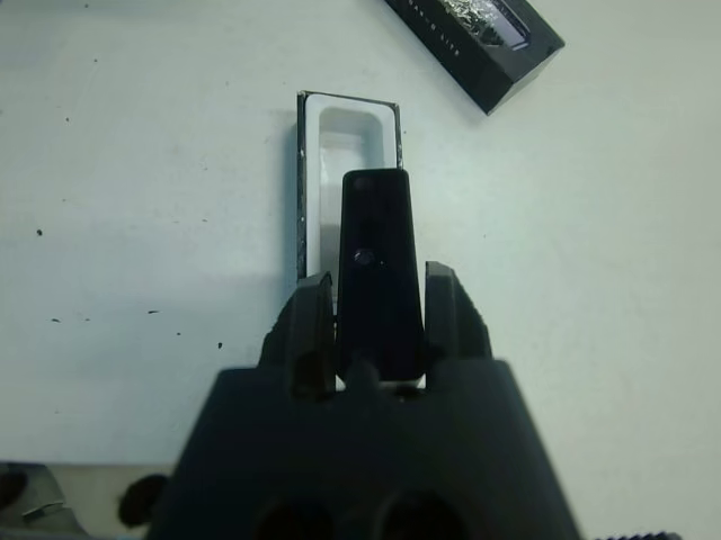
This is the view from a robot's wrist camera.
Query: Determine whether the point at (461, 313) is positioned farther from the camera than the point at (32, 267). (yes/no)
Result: No
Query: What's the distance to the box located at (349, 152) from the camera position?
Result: Roughly 0.170 m.
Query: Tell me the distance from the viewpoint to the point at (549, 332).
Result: Approximately 0.186 m.
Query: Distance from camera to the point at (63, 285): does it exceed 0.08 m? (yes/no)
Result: Yes
